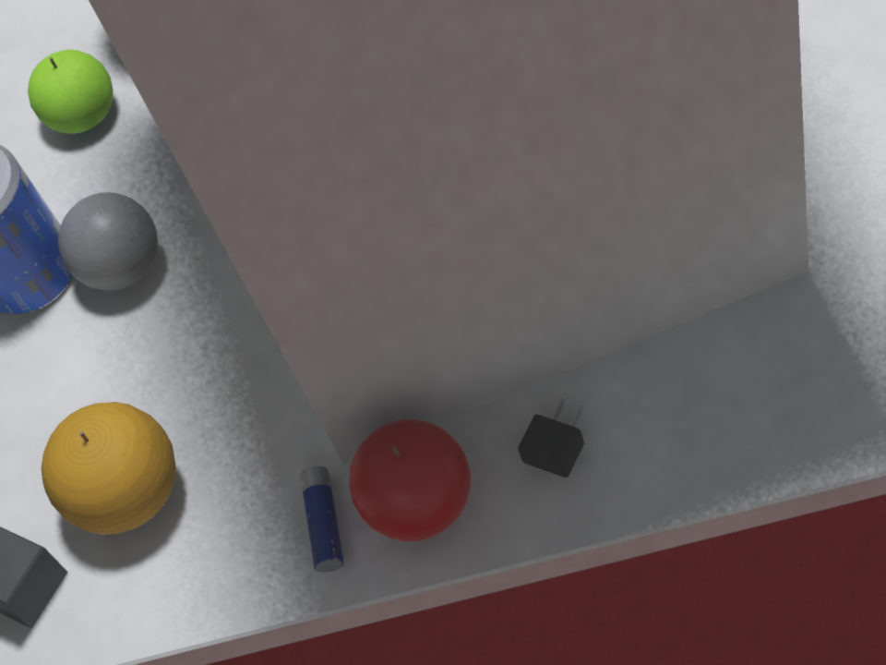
what is distance of the plug at (552, 443) to the camera
(in mm) Number only.
1082
Tell me the distance from the viewpoint to the battery at (321, 519). (in mm) Number only.
1090
The ball at (108, 241) is how far from the camera? (in mm) Number only.
1180
Is the spot at (575, 347) less than 2000 millimetres away from where the picture was taken?
yes
